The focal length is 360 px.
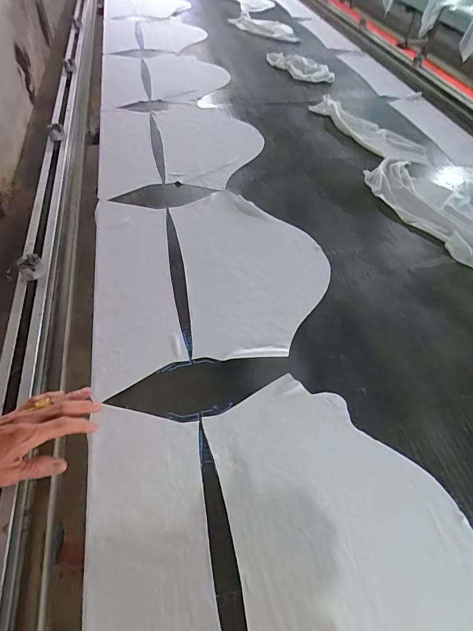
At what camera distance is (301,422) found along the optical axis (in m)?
0.523

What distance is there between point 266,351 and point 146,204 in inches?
18.34

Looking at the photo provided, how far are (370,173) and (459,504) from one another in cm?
82.9

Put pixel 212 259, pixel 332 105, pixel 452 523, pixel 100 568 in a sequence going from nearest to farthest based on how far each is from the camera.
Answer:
1. pixel 100 568
2. pixel 452 523
3. pixel 212 259
4. pixel 332 105

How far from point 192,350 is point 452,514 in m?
0.416

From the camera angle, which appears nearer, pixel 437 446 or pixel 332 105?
pixel 437 446

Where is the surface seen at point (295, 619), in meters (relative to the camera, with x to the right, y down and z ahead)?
(0.062, 0.318, 0.379)

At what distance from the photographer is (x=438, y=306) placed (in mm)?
676

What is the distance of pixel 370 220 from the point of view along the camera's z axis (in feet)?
2.742

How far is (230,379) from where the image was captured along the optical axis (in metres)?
0.554

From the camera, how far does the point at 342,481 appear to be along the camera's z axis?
0.474 meters

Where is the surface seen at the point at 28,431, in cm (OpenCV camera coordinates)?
(-23.1, 12.8, 40.2)

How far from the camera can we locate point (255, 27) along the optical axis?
2209mm

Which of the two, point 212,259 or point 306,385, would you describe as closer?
point 306,385

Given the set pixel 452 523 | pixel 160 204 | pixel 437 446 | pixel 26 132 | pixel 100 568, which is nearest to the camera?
pixel 100 568

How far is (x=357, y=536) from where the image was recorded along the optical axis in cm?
43.5

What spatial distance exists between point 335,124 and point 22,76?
1.971m

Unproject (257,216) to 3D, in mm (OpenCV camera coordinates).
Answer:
(47, -225, 826)

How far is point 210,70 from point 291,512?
1.612 m

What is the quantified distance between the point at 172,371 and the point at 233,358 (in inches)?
3.87

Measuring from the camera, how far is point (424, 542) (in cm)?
43.0

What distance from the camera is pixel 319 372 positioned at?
0.569 meters

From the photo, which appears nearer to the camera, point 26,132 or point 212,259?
point 212,259
